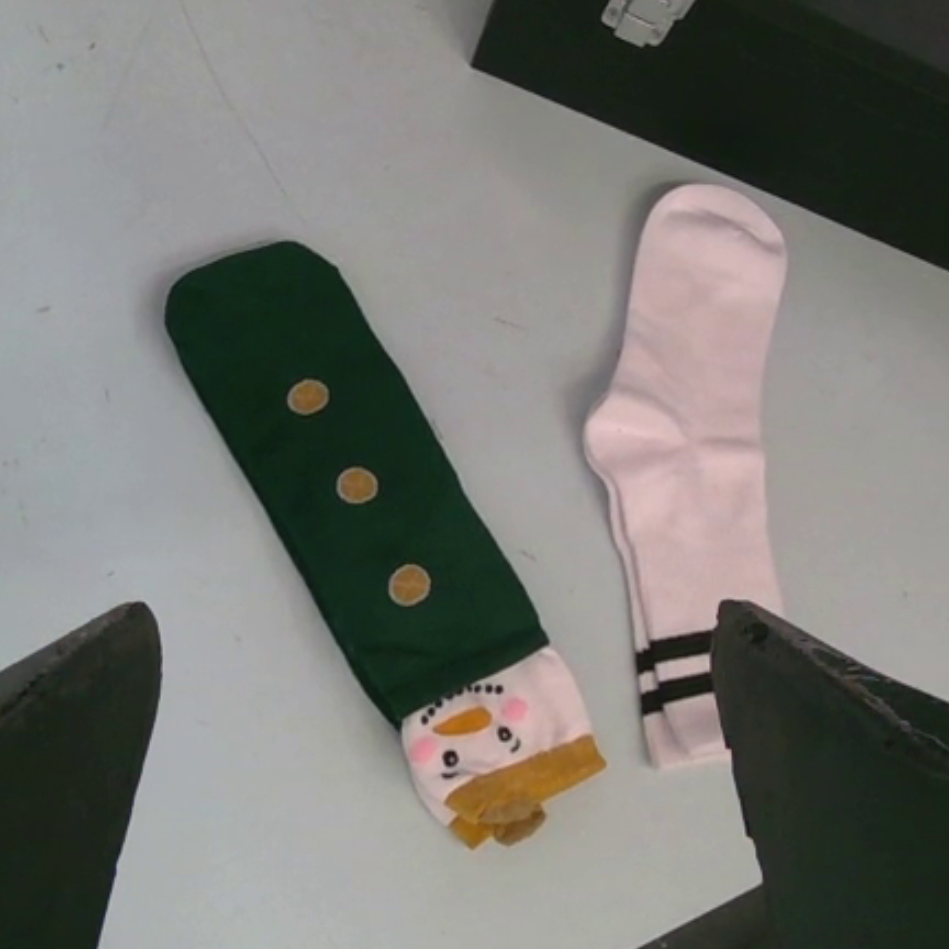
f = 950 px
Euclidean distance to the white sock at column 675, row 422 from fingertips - 32.1 centimetres.
